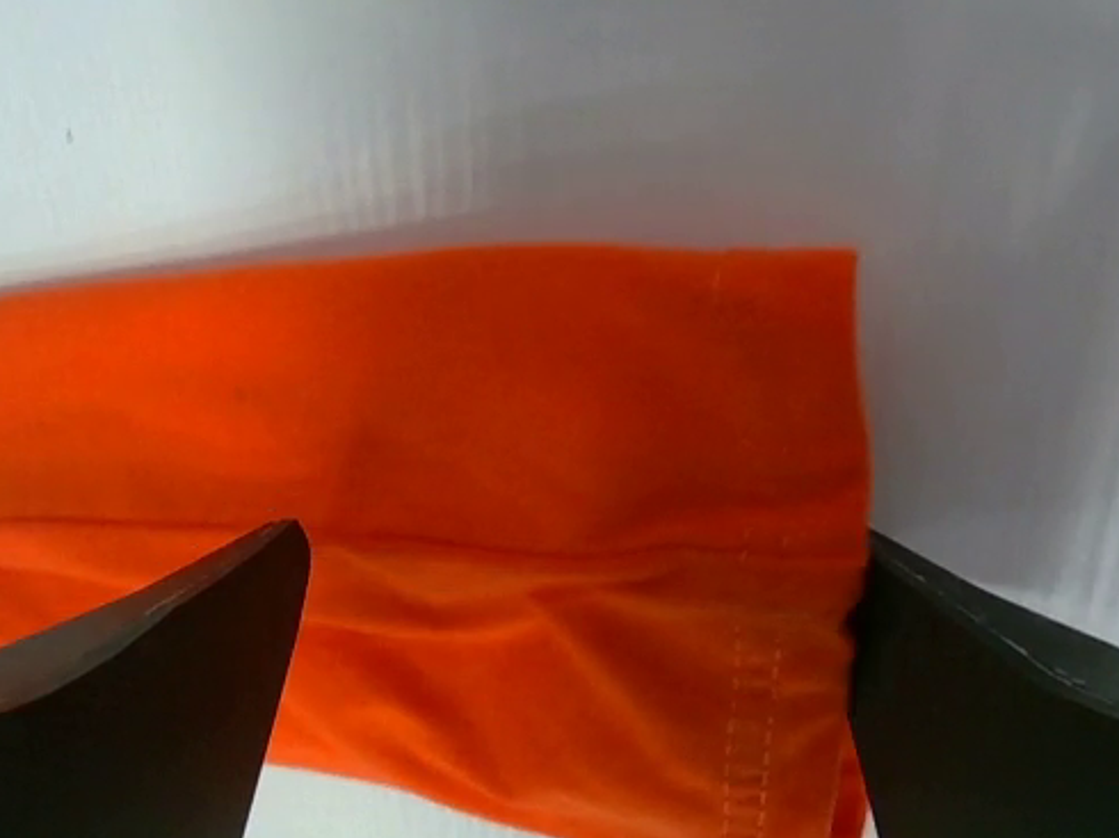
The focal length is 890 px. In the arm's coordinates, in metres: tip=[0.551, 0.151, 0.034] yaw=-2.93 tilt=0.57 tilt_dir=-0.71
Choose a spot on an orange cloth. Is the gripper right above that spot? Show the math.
Orange cloth: pixel (572, 471)
Going straight down, the gripper lands at: (558, 537)
Gap right in the picture ≈ 0.002 m
Gap up in the picture ≈ 0.013 m
Picture right, in the arm's axes = (cos(yaw), sin(yaw)) = (cos(-2.93), sin(-2.93)) = (-0.978, -0.210)
Picture up, in the arm's axes = (-sin(yaw), cos(yaw)) = (0.210, -0.978)
Move = gap right × picture right + gap up × picture up = 0.002 × (-0.978, -0.210) + 0.013 × (0.210, -0.978) = (0.001, -0.013) m
New position = tip + move = (0.551, 0.151) + (0.001, -0.013) = (0.552, 0.138) m
Length of the move = √(0.001² + (-0.013)²) = 0.013 m
Lined up (within 0.02 m)? 0.013 < 0.02, so yes
